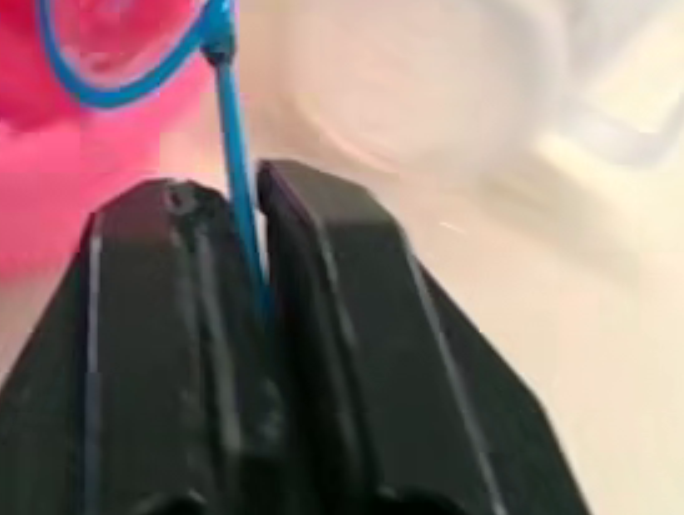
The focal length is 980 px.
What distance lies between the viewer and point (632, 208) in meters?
0.265

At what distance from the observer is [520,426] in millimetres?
66

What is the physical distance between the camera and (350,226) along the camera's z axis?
0.075 meters

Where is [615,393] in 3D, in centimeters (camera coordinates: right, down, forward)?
(6.3, 3.2, 24.5)

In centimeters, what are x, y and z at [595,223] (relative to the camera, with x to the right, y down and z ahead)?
(6.2, -0.9, 26.1)

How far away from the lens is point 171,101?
17.1 cm

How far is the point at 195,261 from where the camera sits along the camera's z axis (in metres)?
0.073

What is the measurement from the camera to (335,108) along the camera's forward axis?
0.858 feet

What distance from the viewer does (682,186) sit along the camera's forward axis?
27.2 cm

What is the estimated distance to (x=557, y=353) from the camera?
0.245 meters

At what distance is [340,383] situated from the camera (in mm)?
65

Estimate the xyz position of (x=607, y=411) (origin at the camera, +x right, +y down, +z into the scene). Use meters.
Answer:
(0.060, 0.035, 0.243)
